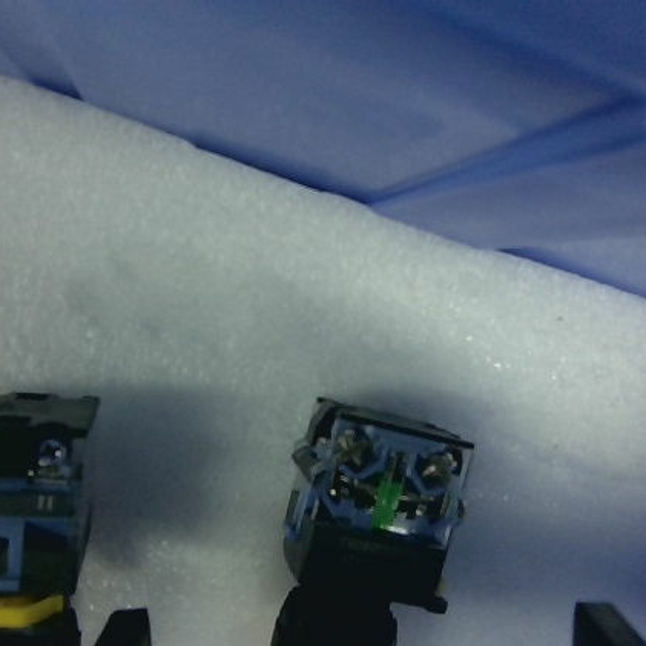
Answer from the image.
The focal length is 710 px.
For a person standing opposite the camera and facing it, which side of the yellow button at x=362, y=536 is the red button at x=6, y=551 on from their point of view, left or right?

right

To push the yellow button at x=362, y=536 away from the red button at x=6, y=551, which side of the yellow button at x=362, y=536 does my hand go on, left or right, from the camera's view?

left

